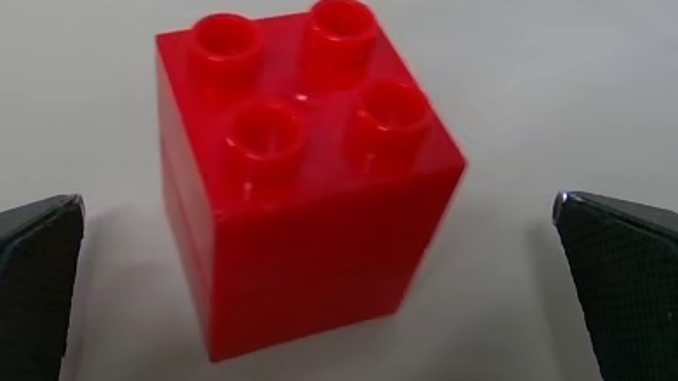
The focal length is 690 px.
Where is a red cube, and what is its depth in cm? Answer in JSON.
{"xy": [303, 166], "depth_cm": 7.7}
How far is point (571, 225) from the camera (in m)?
0.097
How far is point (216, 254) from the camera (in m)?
0.076
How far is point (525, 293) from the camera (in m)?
0.104
